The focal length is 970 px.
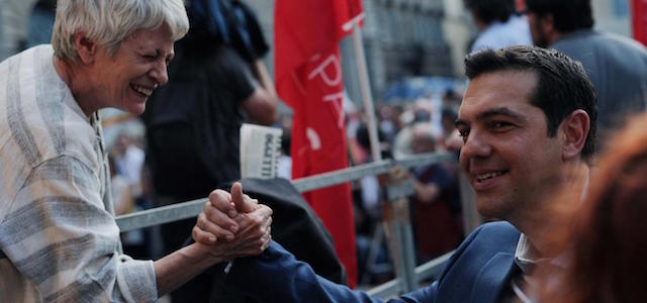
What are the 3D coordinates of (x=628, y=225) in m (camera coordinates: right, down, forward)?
(0.37, 0.09, 1.19)

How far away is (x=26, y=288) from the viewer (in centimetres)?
250

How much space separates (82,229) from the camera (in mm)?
2469

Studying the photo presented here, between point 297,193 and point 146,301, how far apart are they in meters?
0.74

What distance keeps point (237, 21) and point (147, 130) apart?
2.25ft

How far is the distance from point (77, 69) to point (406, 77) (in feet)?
154

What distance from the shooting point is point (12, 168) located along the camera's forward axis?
247 cm

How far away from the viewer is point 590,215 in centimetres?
124

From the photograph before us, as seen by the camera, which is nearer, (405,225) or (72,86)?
(72,86)

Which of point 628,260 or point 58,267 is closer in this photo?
point 628,260

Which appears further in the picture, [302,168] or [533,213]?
[302,168]

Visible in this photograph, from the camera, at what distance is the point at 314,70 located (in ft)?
14.6

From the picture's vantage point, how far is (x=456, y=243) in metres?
7.49

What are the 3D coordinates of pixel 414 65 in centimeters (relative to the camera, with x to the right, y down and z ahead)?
(487, -460, 5153)

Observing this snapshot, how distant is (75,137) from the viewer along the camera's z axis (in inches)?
99.4

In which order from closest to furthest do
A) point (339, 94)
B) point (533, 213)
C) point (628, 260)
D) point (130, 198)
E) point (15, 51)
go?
point (628, 260) < point (533, 213) < point (339, 94) < point (130, 198) < point (15, 51)

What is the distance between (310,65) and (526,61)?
2066 mm

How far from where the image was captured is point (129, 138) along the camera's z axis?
47.2ft

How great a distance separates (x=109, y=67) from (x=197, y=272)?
0.63m

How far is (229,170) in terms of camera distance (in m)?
4.43

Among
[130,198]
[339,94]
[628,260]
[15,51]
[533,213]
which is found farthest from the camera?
[15,51]

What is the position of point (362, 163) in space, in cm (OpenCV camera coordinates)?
(42, 13, 1043)

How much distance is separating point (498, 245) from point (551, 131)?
332mm
